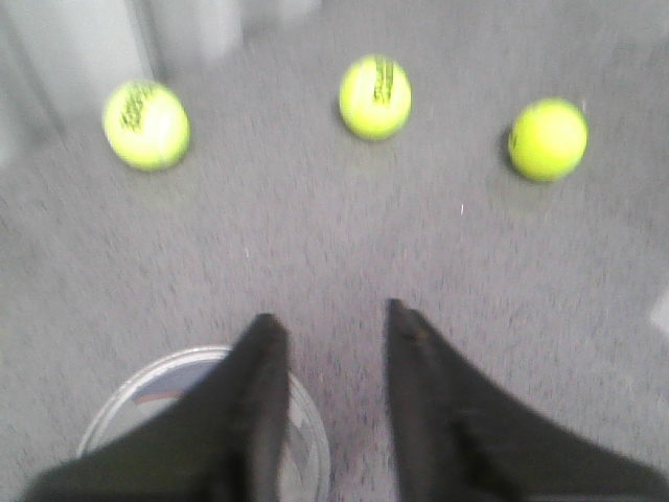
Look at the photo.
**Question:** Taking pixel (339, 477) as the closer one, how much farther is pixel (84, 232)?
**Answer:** Roughly 3.3 inches

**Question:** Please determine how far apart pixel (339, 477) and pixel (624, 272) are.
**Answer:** Roughly 11.7 inches

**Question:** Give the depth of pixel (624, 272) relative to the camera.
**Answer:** Roughly 17.6 inches

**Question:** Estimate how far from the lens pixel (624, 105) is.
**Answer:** Roughly 22.4 inches

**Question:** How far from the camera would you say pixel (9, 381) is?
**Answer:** Roughly 14.1 inches

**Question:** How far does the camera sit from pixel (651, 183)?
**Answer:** Roughly 20.0 inches

